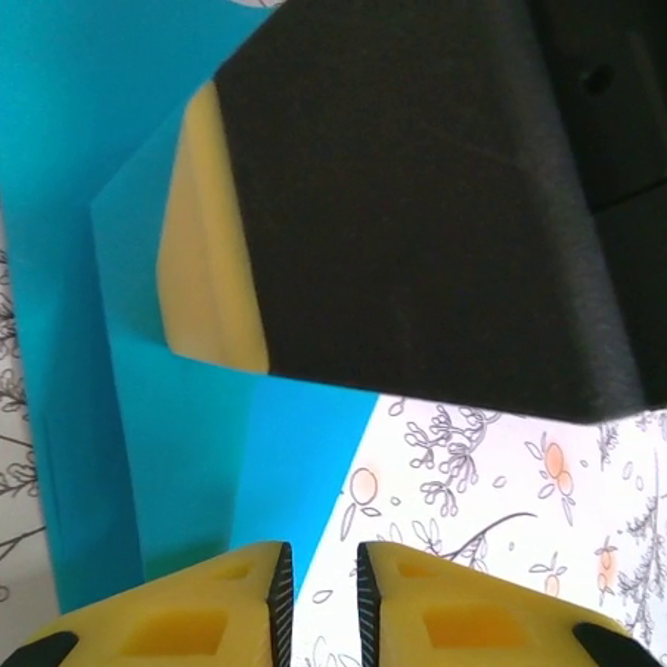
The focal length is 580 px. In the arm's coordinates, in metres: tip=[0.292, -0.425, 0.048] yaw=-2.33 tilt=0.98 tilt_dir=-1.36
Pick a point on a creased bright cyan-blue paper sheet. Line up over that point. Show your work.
Creased bright cyan-blue paper sheet: at (84, 77)
Spot straight below the gripper: (228, 560)
Gap right in the image ≈ -0.041 m
Gap up in the image ≈ 0.092 m
Image right, in the arm's axes = (cos(yaw), sin(yaw)) = (cos(-2.33), sin(-2.33)) = (-0.688, -0.725)
Image up, in the arm's axes = (-sin(yaw), cos(yaw)) = (0.725, -0.688)
Move = gap right × image right + gap up × image up = -0.041 × (-0.688, -0.725) + 0.092 × (0.725, -0.688) = (0.095, -0.034) m
New position = tip + move = (0.292, -0.425) + (0.095, -0.034) = (0.387, -0.459) m
Length of the move = √(0.095² + (-0.034)²) = 0.101 m
Lined up to begin with (within 0.02 m)? 0.101 ≥ 0.02, so no
